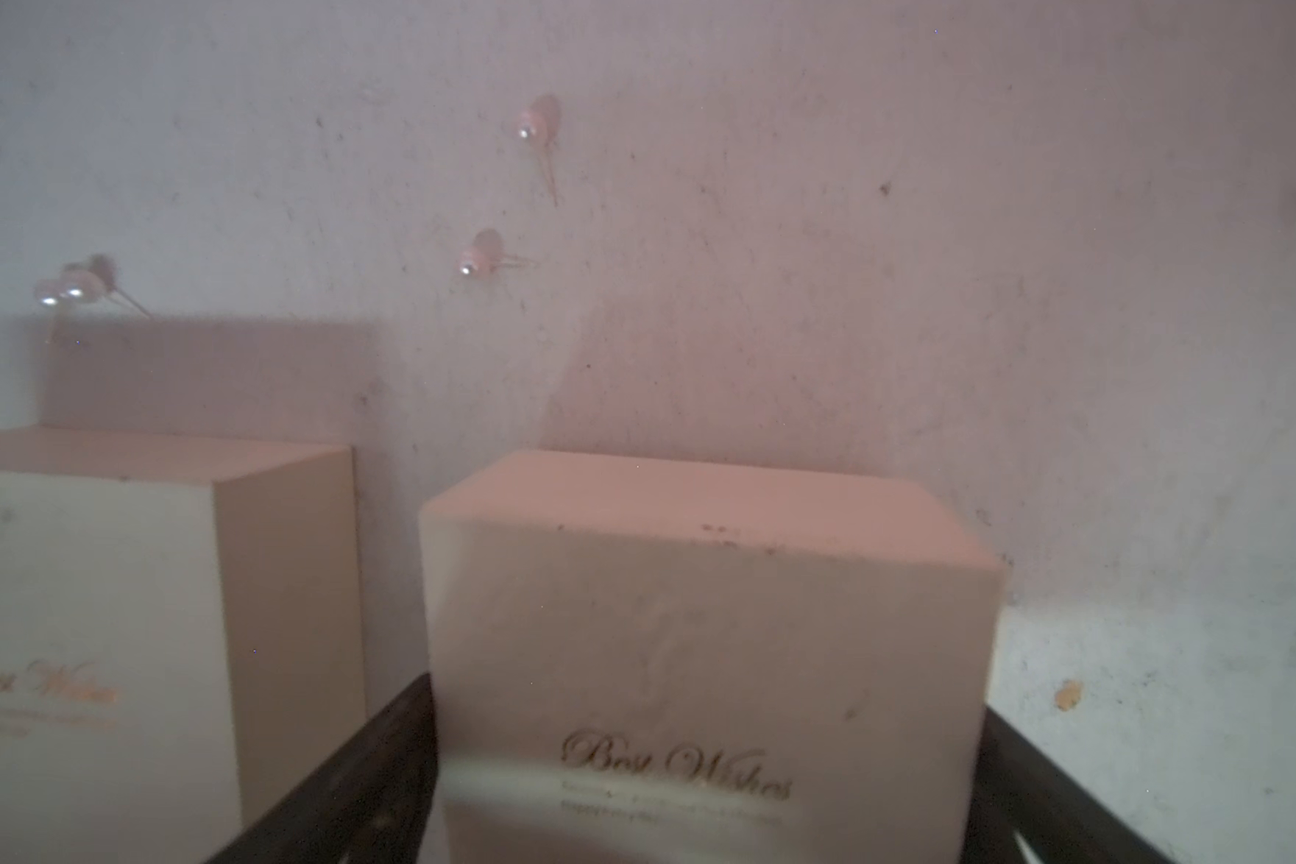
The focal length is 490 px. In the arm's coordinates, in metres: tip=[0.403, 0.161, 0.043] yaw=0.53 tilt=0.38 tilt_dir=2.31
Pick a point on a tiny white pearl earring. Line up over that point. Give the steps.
Tiny white pearl earring: at (537, 126)
Going straight down, the gripper lands at: (686, 703)
Offset right in the picture ≈ -0.035 m
Offset up in the picture ≈ 0.110 m
Picture right, in the arm's axes = (cos(yaw), sin(yaw)) = (cos(0.53), sin(0.53)) = (0.863, 0.506)
Picture up, in the arm's axes = (-sin(yaw), cos(yaw)) = (-0.506, 0.863)
Move = offset right × picture right + offset up × picture up = -0.035 × (0.863, 0.506) + 0.110 × (-0.506, 0.863) = (-0.086, 0.077) m
Goal = tip + move = (0.403, 0.161) + (-0.086, 0.077) = (0.317, 0.238) m
Length of the move = √((-0.086)² + 0.077²) = 0.115 m
Lined up already (within 0.02 m)? 0.115 ≥ 0.02, so no
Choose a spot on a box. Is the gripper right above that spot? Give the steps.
Box: at (709, 751)
Going straight down, the gripper lands at: (686, 703)
Offset right in the picture ≈ 0.005 m
Offset up in the picture ≈ 0.003 m
Picture right, in the arm's axes = (cos(yaw), sin(yaw)) = (cos(0.53), sin(0.53)) = (0.863, 0.506)
Picture up, in the arm's axes = (-sin(yaw), cos(yaw)) = (-0.506, 0.863)
Move = offset right × picture right + offset up × picture up = 0.005 × (0.863, 0.506) + 0.003 × (-0.506, 0.863) = (0.003, 0.005) m
Goal = tip + move = (0.403, 0.161) + (0.003, 0.005) = (0.406, 0.166) m
Length of the move = √(0.003² + 0.005²) = 0.006 m
Lined up (within 0.02 m)? 0.006 < 0.02, so yes
